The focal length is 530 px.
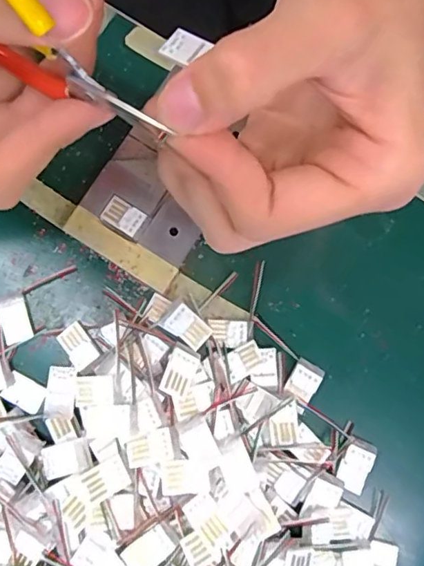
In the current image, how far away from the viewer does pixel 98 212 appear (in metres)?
0.218

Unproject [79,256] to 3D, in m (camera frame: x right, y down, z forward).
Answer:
(-0.057, -0.012, 0.224)

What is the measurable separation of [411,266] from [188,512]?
0.441 ft

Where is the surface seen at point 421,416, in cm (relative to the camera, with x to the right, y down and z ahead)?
(8.6, 5.3, 24.3)

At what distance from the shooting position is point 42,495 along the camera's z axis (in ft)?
0.677

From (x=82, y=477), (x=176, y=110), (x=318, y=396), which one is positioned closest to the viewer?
(x=176, y=110)

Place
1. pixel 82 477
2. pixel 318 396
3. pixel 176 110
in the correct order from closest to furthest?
pixel 176 110
pixel 82 477
pixel 318 396

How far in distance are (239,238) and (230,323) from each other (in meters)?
0.063

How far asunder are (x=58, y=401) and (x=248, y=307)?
8.6 cm

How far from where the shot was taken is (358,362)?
23.5 cm

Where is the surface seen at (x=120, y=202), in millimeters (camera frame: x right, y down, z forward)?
(-39, -35, 219)

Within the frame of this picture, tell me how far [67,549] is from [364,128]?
17.8 cm

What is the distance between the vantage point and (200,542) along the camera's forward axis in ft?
0.682

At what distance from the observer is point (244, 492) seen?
212 millimetres

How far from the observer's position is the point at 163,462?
209mm

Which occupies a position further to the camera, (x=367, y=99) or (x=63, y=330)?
(x=63, y=330)

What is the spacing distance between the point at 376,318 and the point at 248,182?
11.2 cm

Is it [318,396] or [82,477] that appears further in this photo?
[318,396]

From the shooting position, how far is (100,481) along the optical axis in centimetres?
20.4

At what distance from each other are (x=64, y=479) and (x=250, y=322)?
0.094m

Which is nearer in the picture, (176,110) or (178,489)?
(176,110)

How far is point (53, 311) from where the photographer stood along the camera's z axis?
0.222m

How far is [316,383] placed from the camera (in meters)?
0.230
